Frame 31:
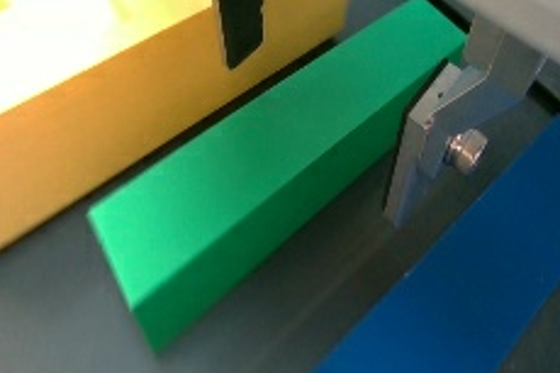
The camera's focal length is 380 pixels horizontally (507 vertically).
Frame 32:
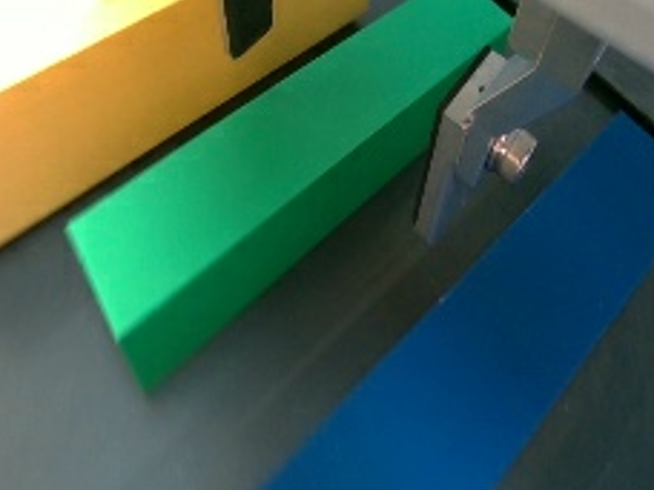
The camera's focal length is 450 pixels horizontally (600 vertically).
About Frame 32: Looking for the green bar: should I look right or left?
left

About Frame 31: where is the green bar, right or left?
left

